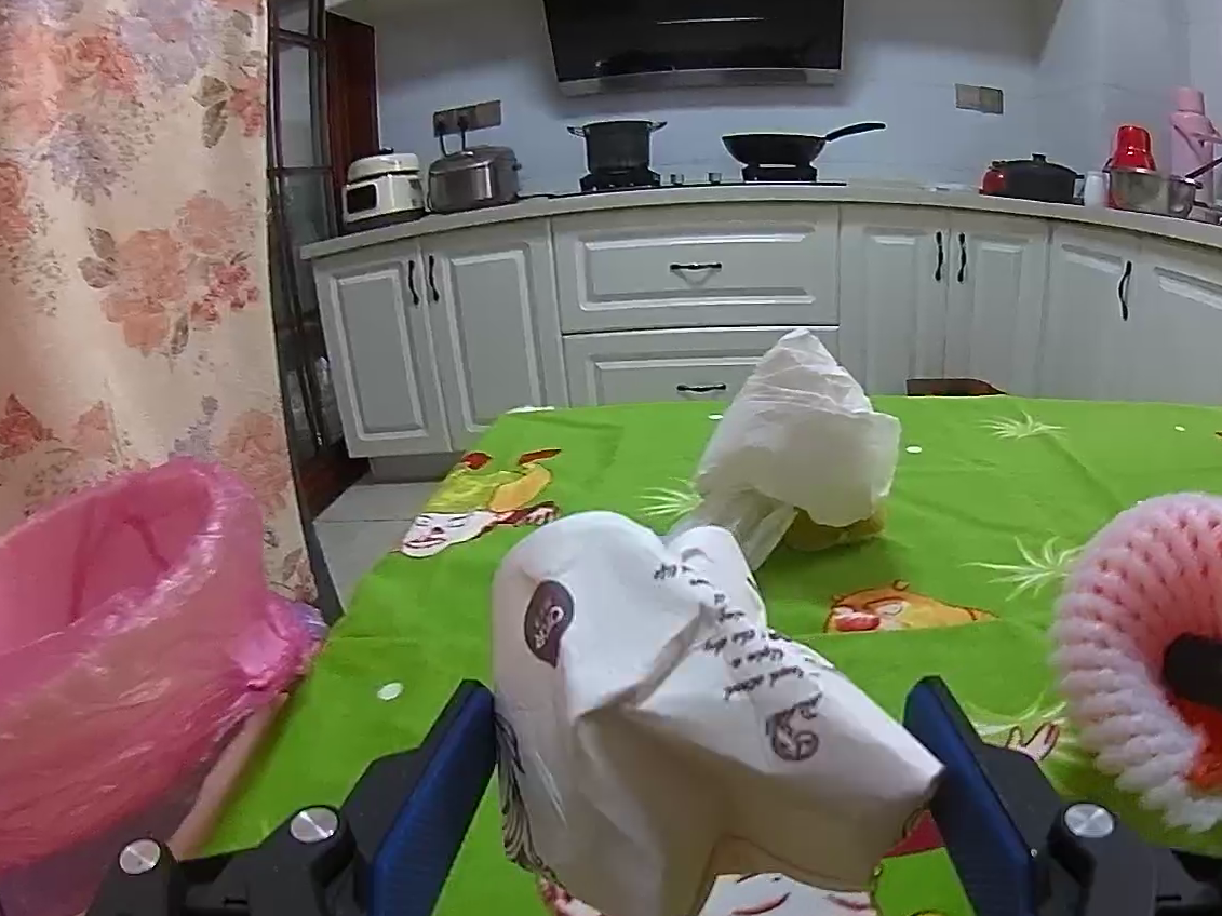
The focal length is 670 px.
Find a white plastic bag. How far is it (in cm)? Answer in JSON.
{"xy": [804, 441], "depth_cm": 27.1}
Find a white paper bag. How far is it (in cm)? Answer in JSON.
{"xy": [679, 743], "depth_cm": 9.1}
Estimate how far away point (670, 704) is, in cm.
9.2
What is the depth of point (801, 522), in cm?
31.7
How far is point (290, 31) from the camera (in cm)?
143.8
